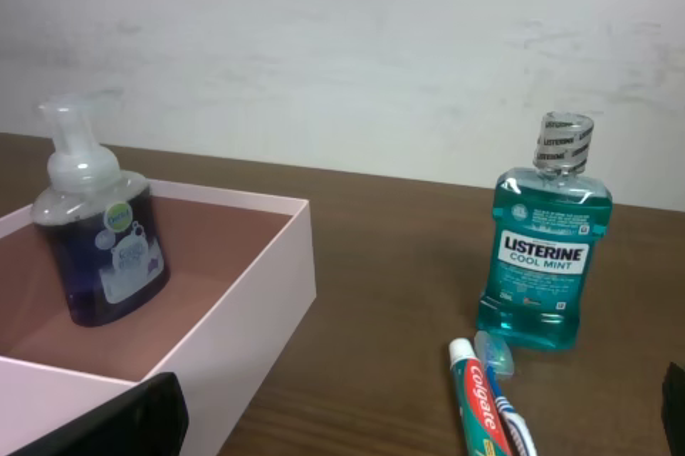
<question>When handing tools across in bottom-to-top image order, which of the toothpaste tube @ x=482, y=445 or the teal mouthwash bottle @ x=554, y=203 passes over last?</question>
<answer>the teal mouthwash bottle</answer>
<question>If you swept your gaze across the photo from one side edge to the other, which edge, left or right, should you start from to reach the toothpaste tube as late as possible?</question>
<answer>left</answer>
<question>If the gripper's shell got scuffed by the toothpaste tube, which side, right or left in the camera's view, would the scuff least likely be on?</question>
<answer>left</answer>
